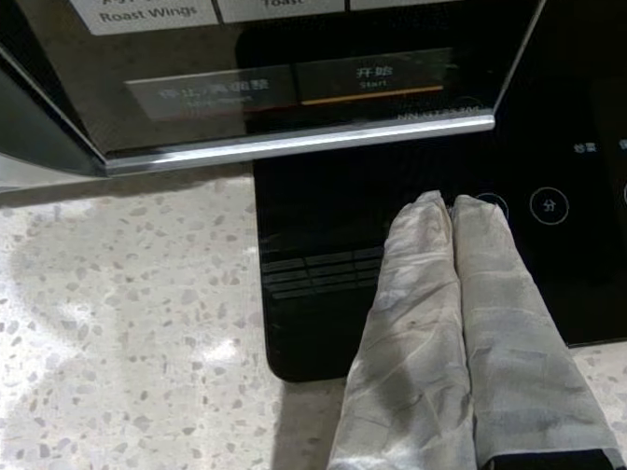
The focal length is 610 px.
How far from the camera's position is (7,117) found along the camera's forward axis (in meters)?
0.120

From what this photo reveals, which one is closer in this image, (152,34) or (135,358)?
(152,34)

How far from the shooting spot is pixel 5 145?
11.7 centimetres

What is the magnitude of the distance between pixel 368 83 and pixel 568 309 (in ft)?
0.277

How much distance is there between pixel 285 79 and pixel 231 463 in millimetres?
102

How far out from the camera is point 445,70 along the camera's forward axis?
0.433 ft

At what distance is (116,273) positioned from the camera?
18.6 centimetres

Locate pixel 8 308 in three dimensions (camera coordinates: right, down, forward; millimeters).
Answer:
(-86, 21, 187)

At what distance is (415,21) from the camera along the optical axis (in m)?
0.116

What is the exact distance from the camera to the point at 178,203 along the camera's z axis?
0.193m

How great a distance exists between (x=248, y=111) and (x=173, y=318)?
0.068 meters

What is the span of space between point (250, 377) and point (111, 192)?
7.2 cm

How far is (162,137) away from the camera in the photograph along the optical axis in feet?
0.495

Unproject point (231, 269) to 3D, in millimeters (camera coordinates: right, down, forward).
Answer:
(-23, 10, 184)

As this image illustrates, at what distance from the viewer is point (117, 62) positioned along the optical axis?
0.122 m

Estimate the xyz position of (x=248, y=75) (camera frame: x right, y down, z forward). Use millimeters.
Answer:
(-12, -33, 129)

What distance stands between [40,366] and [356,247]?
9.4 cm

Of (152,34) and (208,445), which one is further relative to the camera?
(208,445)

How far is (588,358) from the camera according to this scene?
0.162m

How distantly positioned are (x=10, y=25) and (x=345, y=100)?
0.216 ft
